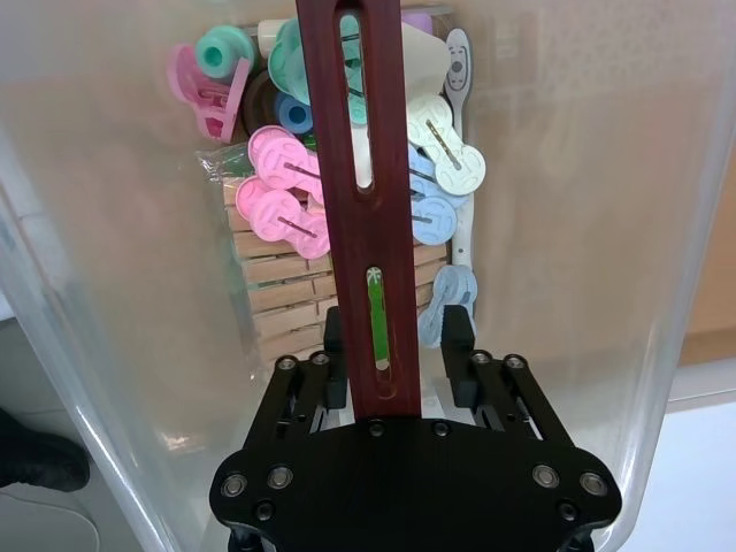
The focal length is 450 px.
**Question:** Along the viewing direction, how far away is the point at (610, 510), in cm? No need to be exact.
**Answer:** The point at (610, 510) sits about 10 cm away.

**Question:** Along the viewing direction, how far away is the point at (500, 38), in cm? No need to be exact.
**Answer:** The point at (500, 38) sits about 24 cm away.

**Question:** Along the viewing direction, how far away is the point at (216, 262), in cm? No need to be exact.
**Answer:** The point at (216, 262) sits about 27 cm away.

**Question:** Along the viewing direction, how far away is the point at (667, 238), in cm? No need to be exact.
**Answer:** The point at (667, 238) sits about 30 cm away.

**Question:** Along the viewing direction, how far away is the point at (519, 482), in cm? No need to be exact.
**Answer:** The point at (519, 482) sits about 11 cm away.

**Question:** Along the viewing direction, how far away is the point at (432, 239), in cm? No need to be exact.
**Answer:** The point at (432, 239) sits about 24 cm away.

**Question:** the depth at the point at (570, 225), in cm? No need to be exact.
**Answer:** Estimated at 29 cm.

